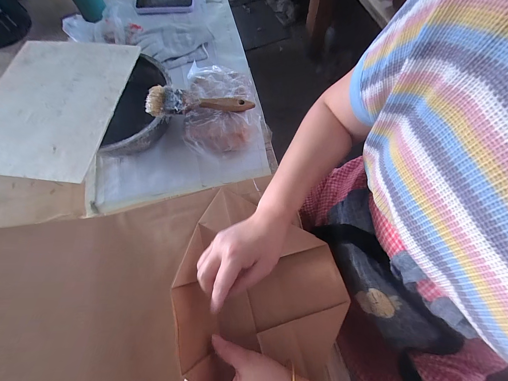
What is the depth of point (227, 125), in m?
0.385
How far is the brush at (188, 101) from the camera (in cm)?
36.1
